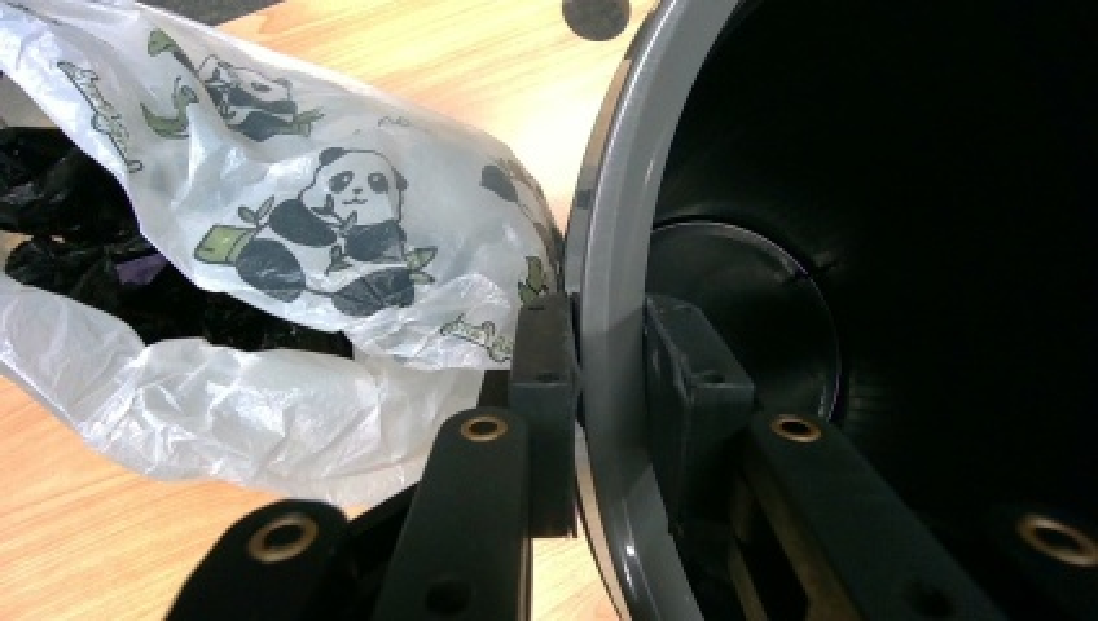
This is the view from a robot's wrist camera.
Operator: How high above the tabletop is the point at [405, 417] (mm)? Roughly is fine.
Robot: Its height is 151 mm.
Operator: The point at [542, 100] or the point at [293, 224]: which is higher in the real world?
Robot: It's the point at [293, 224].
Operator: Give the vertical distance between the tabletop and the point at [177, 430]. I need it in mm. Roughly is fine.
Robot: It's 193 mm up.
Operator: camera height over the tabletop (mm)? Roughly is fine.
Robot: It's 376 mm up.
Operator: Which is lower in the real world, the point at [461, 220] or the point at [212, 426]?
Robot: The point at [461, 220] is lower.
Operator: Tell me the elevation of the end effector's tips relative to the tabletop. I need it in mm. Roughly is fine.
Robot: The tips are 264 mm up.
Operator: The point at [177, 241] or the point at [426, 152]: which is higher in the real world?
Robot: The point at [177, 241] is higher.
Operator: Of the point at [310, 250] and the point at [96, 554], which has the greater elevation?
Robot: It's the point at [310, 250].
